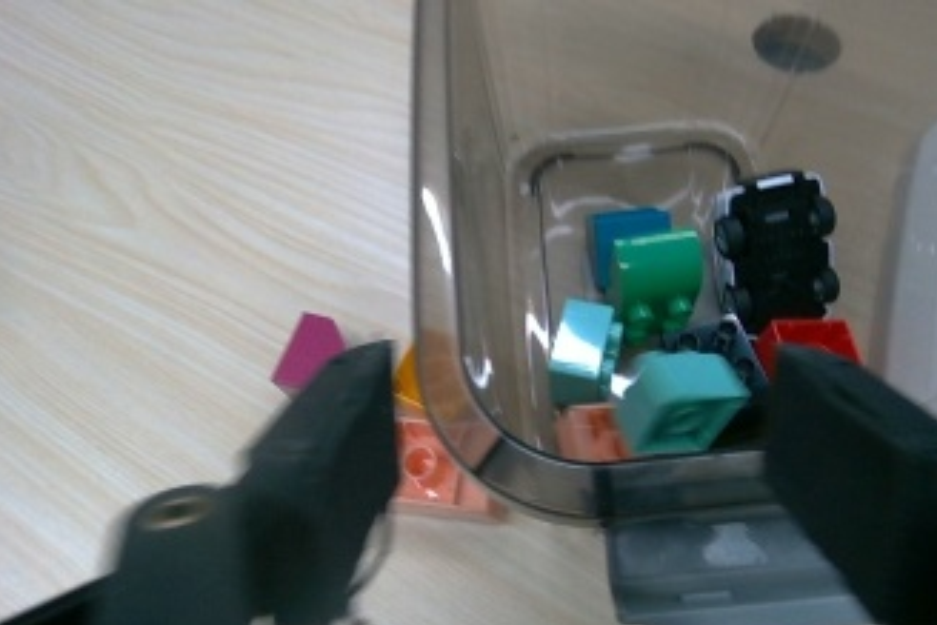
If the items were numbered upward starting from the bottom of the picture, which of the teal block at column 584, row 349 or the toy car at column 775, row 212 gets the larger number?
The toy car.
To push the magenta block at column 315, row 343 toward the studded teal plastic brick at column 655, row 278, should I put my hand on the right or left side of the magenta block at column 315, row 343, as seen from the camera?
Left.
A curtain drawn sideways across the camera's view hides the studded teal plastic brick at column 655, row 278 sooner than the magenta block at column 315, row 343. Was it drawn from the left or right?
Right.
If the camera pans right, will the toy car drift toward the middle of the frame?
Yes.
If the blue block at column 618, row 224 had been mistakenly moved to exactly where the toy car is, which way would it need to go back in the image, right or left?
Left.
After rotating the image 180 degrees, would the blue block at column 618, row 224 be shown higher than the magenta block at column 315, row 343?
No.
